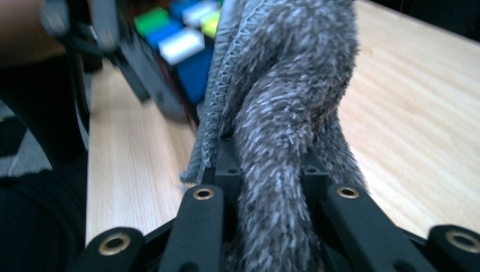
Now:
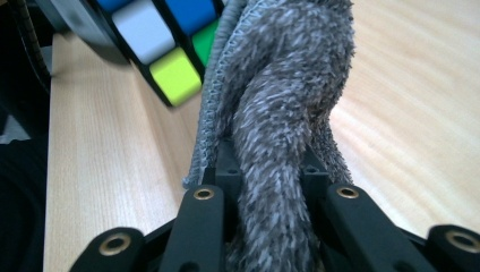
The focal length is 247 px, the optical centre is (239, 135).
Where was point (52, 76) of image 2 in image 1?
[91, 113]
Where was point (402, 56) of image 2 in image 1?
[405, 111]
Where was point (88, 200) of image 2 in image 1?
hidden
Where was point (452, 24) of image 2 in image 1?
[448, 83]
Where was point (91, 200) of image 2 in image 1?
hidden
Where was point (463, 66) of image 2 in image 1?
[460, 123]
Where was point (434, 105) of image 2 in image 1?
[435, 159]
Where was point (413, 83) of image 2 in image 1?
[416, 137]
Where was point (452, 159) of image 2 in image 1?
[454, 211]
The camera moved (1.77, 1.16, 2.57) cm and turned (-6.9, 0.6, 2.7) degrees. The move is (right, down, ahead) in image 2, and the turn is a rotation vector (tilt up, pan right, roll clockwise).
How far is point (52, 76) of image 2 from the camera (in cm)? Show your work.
In image 1: (91, 113)
Lens distortion: small
Corrected for the turn = (91, 113) rotated by (6.9, -0.6, -2.7) degrees = (83, 90)
Shift in x = 83 - 52 = 31 px
Pixels from centre = 83 - 239 = -156 px
Depth = (focal length * move right - pixels from centre * move ahead) / shift = (247 * 1.77 - (-156) * 2.57) / 31 = (437.19 - (-400.92)) / 31 = 838.11 / 31 = 27.0 cm
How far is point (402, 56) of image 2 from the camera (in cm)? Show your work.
In image 1: (405, 111)
Lens distortion: small
Corrected for the turn = (405, 111) rotated by (6.9, -0.6, -2.7) degrees = (403, 73)
Shift in y = 73 - 56 = 17 px
Pixels from centre = 73 - 135 = -62 px
Depth = (focal length * move down - pixels from centre * move ahead) / shift = (247 * 1.16 - (-62) * 2.57) / 17 = (286.52 - (-159.34)) / 17 = 445.86 / 17 = 26.2 cm
